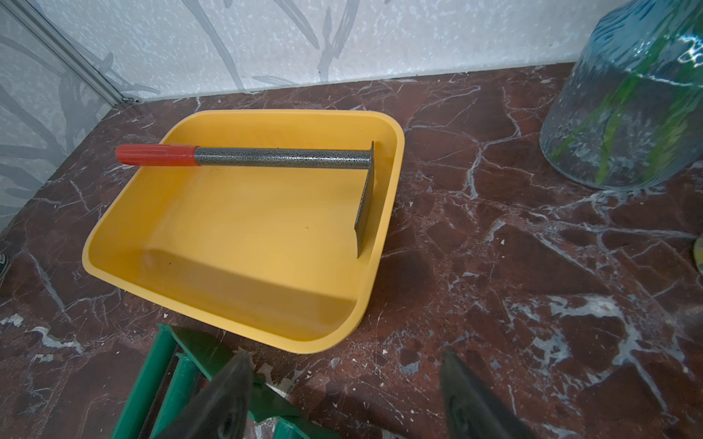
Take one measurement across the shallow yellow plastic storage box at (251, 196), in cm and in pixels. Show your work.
Physical size ≈ 25.4 cm
Opposite edges: (210, 323), (280, 110)
Size in the image = √((280 − 210)² + (323 − 110)²) = 224 px
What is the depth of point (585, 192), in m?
0.264
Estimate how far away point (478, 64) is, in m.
0.416
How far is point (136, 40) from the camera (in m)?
0.525
